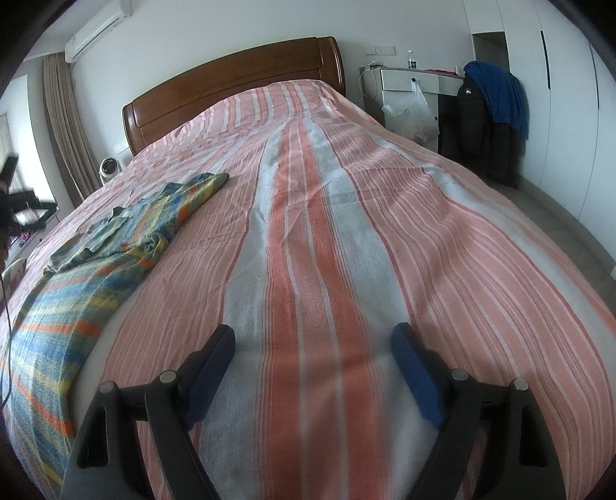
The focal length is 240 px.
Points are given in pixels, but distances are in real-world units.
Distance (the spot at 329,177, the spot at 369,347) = 18.9 cm
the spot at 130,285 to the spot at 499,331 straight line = 25.4 cm
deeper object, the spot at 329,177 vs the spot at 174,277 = the spot at 329,177
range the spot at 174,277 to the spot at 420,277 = 17.0 cm
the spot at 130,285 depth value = 15.9 cm
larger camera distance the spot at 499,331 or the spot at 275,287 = the spot at 275,287
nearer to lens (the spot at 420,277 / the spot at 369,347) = the spot at 369,347
